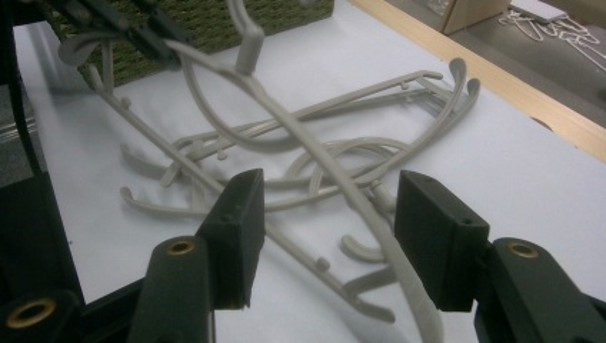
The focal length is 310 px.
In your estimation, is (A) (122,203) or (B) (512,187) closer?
(A) (122,203)

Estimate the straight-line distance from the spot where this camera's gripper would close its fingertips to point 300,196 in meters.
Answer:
0.182

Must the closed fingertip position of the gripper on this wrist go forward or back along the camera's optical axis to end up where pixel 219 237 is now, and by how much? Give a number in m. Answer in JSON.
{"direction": "back", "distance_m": 0.040}

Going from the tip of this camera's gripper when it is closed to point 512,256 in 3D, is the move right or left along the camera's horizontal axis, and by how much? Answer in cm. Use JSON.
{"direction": "right", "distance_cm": 3.5}

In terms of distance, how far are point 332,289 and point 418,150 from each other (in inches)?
7.06

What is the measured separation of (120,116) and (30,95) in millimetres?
121

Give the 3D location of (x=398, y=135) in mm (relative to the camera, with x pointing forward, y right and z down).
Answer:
(357, 110, -42)

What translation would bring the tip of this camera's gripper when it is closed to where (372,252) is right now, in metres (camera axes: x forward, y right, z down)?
(0.155, 0.051, 0.063)

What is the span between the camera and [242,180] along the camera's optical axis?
3.72 inches

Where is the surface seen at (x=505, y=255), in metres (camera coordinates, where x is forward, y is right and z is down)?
(0.065, 0.043, 0.018)

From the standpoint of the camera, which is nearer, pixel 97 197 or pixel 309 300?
pixel 309 300

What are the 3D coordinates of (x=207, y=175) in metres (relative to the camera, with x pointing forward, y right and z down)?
(0.310, -0.094, 0.004)

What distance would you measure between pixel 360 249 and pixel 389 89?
0.233 m

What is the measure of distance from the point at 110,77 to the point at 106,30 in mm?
167

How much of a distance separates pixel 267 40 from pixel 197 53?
0.795 feet

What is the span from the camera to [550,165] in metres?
0.337

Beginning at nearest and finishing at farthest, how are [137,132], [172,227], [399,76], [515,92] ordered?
[172,227], [137,132], [399,76], [515,92]

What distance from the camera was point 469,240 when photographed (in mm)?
71

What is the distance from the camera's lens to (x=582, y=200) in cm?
31.0

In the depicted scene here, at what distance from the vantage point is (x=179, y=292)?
5.6 cm

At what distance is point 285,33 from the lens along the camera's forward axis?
0.478m

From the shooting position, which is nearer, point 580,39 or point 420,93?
point 420,93

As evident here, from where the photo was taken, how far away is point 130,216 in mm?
283

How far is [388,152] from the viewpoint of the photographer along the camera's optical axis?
0.334 metres

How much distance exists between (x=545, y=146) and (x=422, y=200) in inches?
14.42

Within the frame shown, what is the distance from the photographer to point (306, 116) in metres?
0.366

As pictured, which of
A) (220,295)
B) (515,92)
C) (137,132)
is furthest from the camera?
(515,92)
